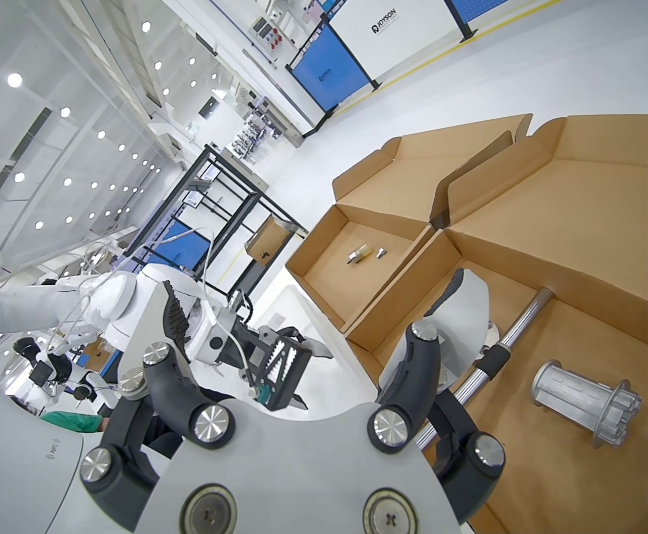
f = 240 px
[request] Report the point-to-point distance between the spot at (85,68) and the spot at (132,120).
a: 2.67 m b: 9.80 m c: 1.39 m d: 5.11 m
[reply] c
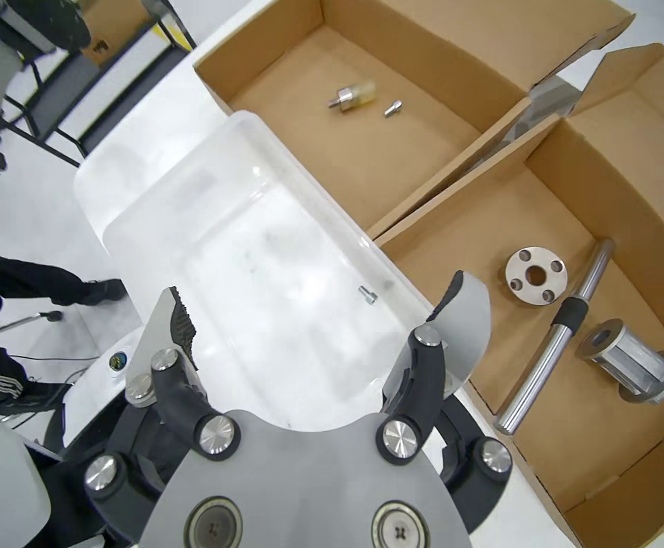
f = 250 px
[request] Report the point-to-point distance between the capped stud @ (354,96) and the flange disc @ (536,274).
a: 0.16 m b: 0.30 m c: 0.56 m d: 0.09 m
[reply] b
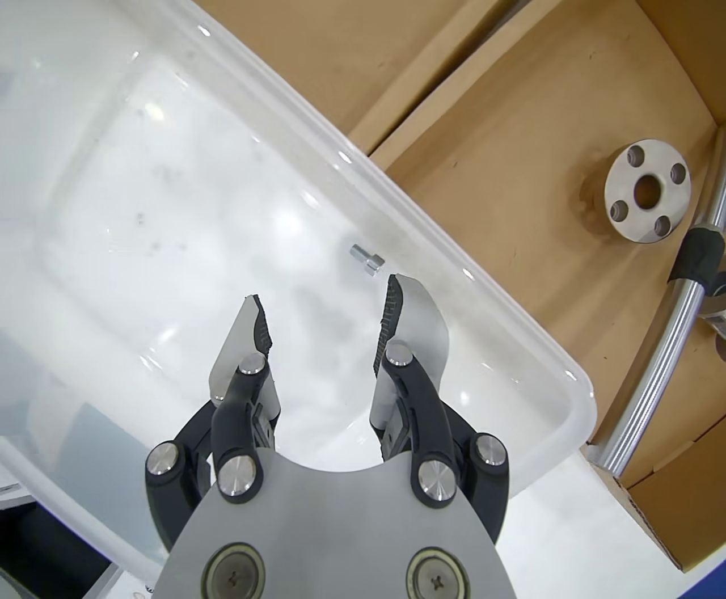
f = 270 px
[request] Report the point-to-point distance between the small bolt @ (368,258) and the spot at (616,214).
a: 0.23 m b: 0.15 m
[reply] b
